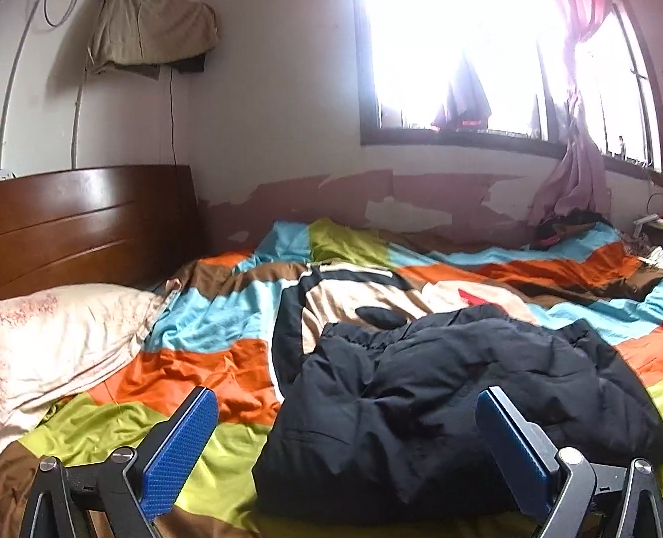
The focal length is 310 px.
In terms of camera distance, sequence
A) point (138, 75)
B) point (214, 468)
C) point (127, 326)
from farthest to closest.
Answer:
1. point (138, 75)
2. point (127, 326)
3. point (214, 468)

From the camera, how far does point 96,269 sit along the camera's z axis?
82.9 centimetres

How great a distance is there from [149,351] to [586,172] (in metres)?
1.67

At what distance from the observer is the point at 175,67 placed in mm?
1166

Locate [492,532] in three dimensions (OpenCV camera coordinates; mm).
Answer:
(159, 258, 186)

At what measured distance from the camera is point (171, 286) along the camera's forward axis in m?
0.75

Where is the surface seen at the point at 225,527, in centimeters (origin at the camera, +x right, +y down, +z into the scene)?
(-10.8, 24.7, 20.6)

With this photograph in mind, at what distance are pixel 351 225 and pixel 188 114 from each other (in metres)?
1.06

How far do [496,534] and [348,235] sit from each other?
1.05 meters

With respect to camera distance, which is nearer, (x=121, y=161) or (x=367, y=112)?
(x=121, y=161)

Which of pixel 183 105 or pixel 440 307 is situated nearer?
pixel 440 307

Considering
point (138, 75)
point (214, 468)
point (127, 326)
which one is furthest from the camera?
point (138, 75)

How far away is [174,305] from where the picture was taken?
703 mm

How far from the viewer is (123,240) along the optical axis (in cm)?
96.6

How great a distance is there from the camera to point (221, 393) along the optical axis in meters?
0.46

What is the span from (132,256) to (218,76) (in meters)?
1.01

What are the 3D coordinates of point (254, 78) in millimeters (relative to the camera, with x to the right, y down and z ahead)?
(-379, -947, 1265)

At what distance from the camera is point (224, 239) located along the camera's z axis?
151.6cm

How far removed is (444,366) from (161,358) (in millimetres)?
538

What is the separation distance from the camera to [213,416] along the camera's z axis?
0.11 m

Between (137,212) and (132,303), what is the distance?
0.57m

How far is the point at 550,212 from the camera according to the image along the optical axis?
1077 millimetres

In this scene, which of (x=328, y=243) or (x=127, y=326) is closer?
(x=127, y=326)
